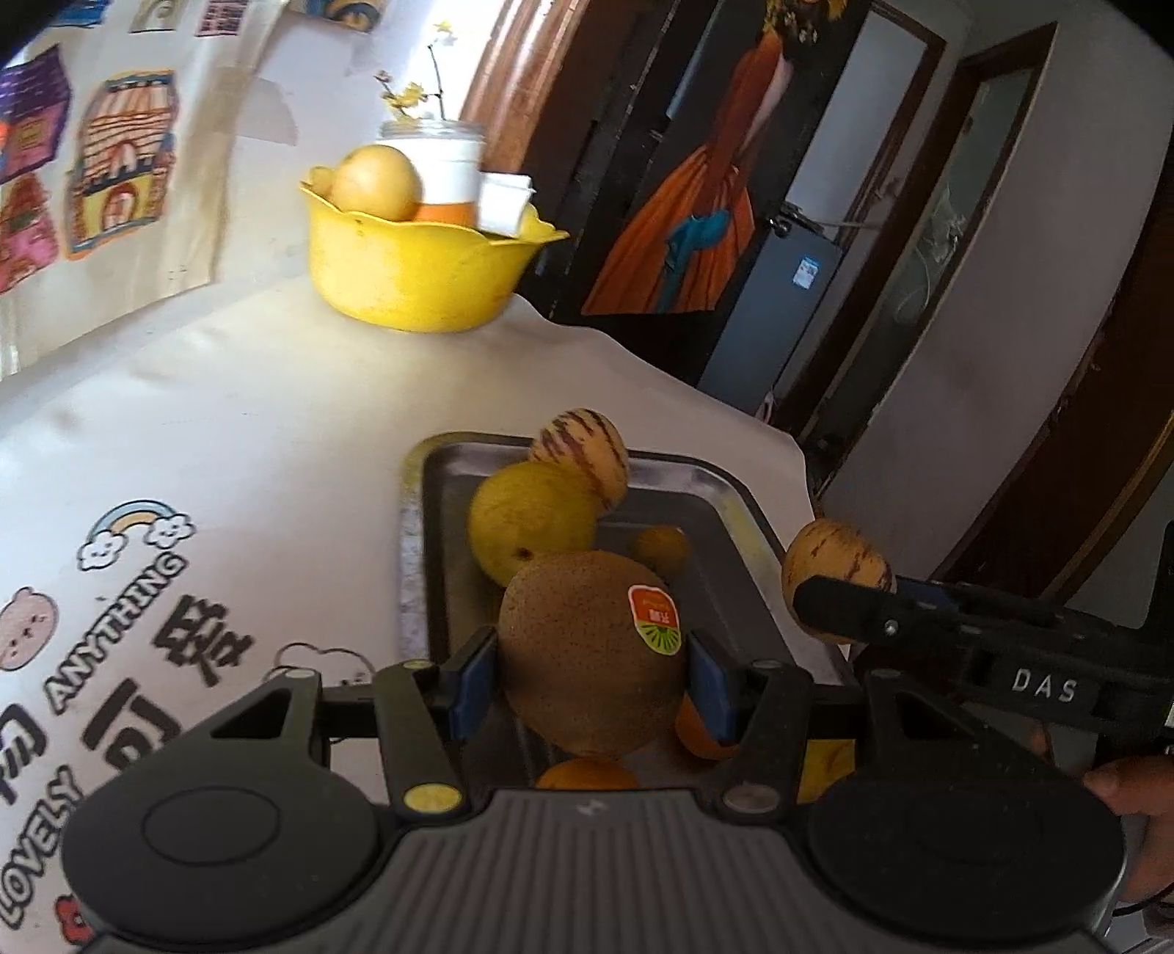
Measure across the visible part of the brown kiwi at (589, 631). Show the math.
Real size ~ 5.6 cm
Edge pixels: (581, 551), (603, 759)
Apparent size = sqrt((603 - 581)**2 + (759 - 551)**2) = 209 px
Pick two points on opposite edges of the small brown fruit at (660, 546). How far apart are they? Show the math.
Real size ~ 2.8 cm
Edge pixels: (640, 531), (685, 565)
Apparent size = sqrt((685 - 640)**2 + (565 - 531)**2) = 56 px
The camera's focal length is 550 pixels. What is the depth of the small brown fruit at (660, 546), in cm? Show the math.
Distance from the camera = focal length * real size / apparent size = 550 * 2.8 / 56 = 27.5 cm
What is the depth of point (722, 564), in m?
0.299
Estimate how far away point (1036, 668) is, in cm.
10.6
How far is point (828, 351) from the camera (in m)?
2.158
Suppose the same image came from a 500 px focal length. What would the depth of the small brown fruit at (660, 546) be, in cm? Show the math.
Distance from the camera = focal length * real size / apparent size = 500 * 2.8 / 56 = 25.0 cm
